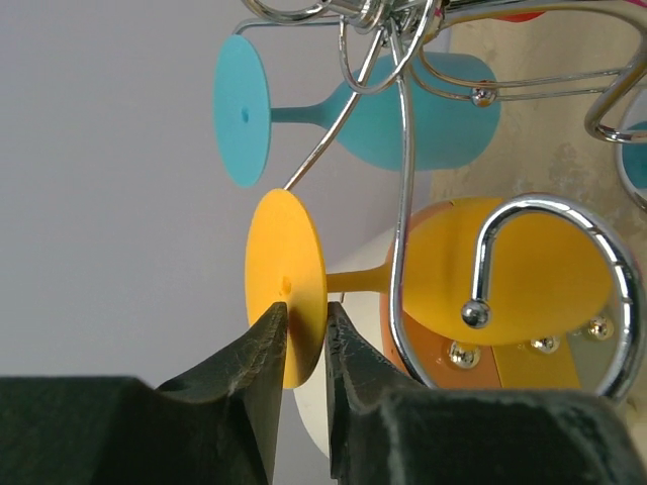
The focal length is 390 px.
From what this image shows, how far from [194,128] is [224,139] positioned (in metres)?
0.221

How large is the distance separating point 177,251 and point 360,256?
23.2cm

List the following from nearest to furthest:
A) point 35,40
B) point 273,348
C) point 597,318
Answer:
point 273,348 → point 597,318 → point 35,40

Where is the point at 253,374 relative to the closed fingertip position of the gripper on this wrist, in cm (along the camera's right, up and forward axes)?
(-0.8, -0.3, -6.4)

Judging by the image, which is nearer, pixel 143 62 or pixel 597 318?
pixel 597 318

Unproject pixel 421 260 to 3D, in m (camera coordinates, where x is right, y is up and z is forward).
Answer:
(0.044, -0.007, 0.187)

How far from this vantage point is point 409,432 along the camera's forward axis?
0.036 meters

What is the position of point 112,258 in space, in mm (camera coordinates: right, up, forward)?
(-228, -13, 412)

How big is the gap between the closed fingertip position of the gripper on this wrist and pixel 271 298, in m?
0.020

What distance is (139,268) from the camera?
1.397 ft

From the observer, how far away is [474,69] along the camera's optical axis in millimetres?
246

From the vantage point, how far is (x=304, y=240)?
5.33 inches

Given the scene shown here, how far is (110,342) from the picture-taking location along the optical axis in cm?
42.6

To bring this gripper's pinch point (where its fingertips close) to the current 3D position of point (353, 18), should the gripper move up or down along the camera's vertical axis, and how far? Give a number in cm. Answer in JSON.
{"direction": "up", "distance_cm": 9.7}

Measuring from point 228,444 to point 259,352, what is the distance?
32 mm

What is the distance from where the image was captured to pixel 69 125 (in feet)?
1.218

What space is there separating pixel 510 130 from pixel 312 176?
0.237 meters

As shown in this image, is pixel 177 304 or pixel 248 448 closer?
pixel 248 448

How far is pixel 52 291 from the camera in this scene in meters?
0.393

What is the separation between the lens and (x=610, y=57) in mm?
354

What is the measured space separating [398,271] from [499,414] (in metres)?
0.072

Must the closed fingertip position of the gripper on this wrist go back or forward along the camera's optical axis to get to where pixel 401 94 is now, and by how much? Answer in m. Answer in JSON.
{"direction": "back", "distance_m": 0.028}

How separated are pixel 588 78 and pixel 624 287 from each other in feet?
1.322

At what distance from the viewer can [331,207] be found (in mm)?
521

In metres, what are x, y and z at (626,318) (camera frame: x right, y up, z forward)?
(0.047, -0.011, 0.061)

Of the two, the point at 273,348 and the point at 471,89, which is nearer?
the point at 273,348

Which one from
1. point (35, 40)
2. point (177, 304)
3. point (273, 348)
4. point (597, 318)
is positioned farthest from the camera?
point (177, 304)
